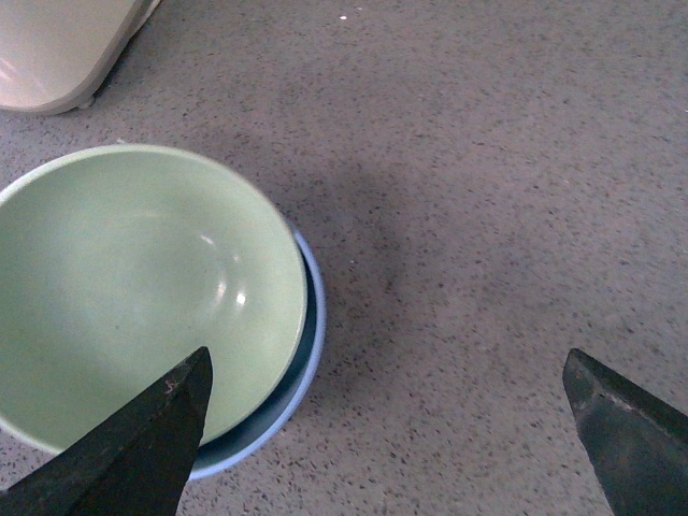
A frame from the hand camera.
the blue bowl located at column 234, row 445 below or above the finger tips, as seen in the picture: below
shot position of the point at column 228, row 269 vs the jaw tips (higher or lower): higher
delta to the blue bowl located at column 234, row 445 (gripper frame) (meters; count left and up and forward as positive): (0.055, -0.088, 0.042)
